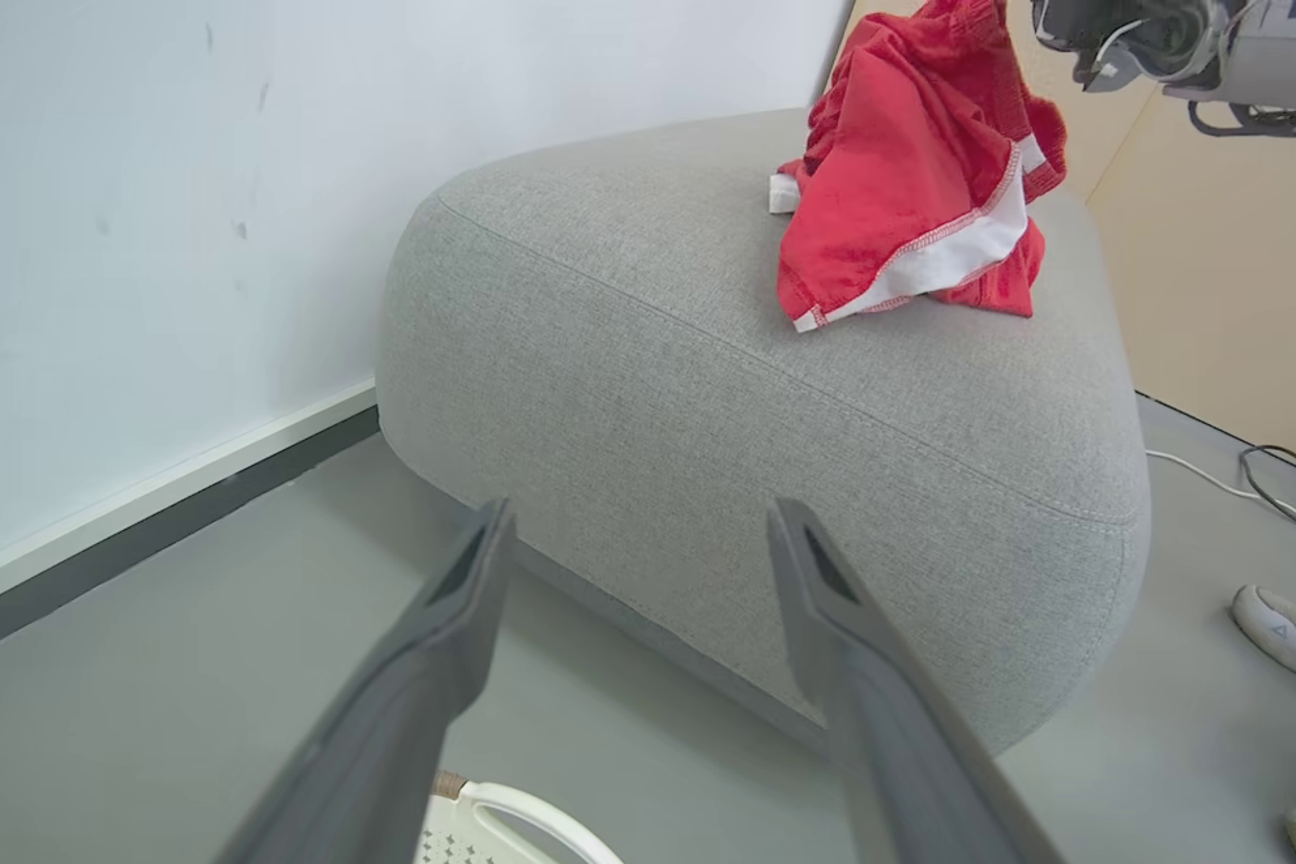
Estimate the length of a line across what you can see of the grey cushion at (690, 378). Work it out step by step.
Real size ≈ 51.7 cm
Edges: (389, 285), (1148, 521)
Apparent size = √((1148 - 389)² + (521 - 285)²) = 795 px
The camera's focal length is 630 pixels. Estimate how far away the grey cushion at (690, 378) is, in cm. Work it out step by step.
Depth = focal length · real size / apparent size = 630 · 51.7 / 795 = 41.0 cm
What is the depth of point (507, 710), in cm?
51.5
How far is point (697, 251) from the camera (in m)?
0.414
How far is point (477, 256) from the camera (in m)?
0.423
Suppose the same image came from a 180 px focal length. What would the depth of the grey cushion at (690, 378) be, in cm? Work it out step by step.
Depth = focal length · real size / apparent size = 180 · 51.7 / 795 = 11.7 cm
